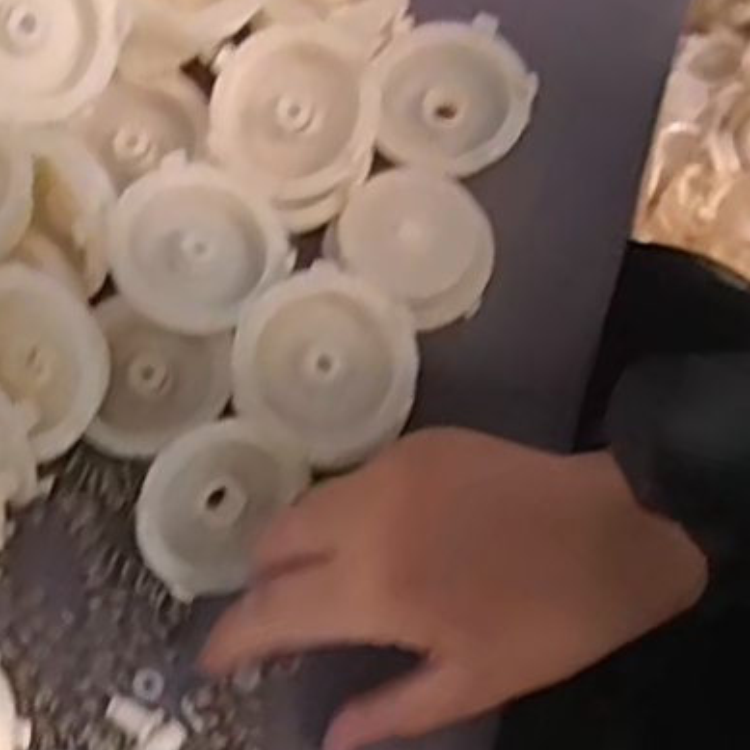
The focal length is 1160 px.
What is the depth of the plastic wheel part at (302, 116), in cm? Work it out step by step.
Opposite edges: (287, 25), (287, 210)
Actual size ≈ 5.8 cm
Size in pixels = 210 − 25 = 185 px
Distance from the camera = focal length × actual size ÷ size in pixels = 1160 × 5.8 ÷ 185 = 36.4 cm
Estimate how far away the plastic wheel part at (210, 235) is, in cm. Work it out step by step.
Opposite edges: (119, 195), (244, 311)
Actual size ≈ 5.2 cm
Size in pixels = √((244 − 119)² + (311 − 195)²) = 171 px
Distance from the camera = focal length × actual size ÷ size in pixels = 1160 × 5.2 ÷ 171 = 35.3 cm
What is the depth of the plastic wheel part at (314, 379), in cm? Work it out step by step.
Opposite edges: (248, 307), (405, 423)
Actual size ≈ 5.9 cm
Size in pixels = √((405 − 248)² + (423 − 307)²) = 195 px
Distance from the camera = focal length × actual size ÷ size in pixels = 1160 × 5.9 ÷ 195 = 35.1 cm
